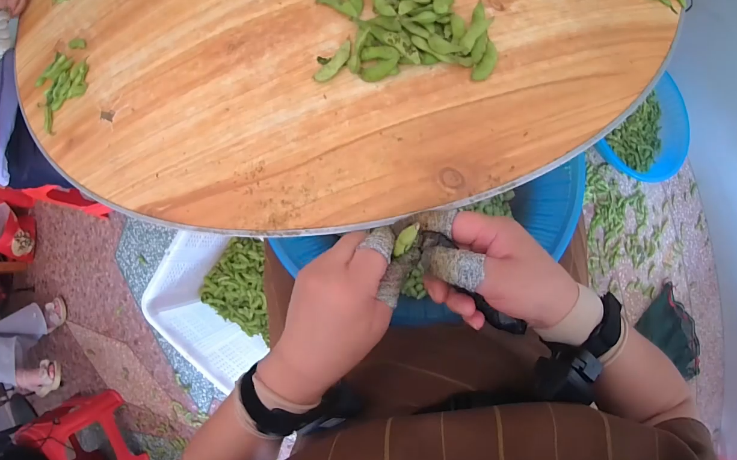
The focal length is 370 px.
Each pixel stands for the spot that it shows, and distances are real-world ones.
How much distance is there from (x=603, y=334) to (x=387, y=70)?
26.9cm

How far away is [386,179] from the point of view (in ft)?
0.966

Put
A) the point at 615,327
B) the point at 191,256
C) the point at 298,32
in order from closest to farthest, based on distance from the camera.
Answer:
the point at 615,327
the point at 298,32
the point at 191,256

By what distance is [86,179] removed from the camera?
327mm

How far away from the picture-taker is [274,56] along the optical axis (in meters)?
0.307

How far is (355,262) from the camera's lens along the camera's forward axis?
0.830ft

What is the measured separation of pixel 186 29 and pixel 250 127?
5.87 inches

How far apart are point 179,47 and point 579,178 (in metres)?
0.486

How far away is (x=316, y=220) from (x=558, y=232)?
299 mm

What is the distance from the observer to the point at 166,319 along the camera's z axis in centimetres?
82.5

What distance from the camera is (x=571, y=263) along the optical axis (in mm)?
471

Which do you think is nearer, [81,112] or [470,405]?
[470,405]

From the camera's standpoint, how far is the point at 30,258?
1.189 metres

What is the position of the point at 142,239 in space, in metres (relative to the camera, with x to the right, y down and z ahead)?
(-0.803, 0.043, 1.147)

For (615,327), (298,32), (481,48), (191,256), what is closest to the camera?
(615,327)

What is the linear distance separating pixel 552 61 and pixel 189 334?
927 millimetres

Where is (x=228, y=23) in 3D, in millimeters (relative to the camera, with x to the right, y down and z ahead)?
(-137, -207, 311)

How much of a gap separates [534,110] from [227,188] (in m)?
0.275

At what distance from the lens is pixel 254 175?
0.305 m

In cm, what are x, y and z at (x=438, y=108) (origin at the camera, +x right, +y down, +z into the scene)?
(5.9, -9.9, 29.0)

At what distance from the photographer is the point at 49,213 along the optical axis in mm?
1191

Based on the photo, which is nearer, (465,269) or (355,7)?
(465,269)
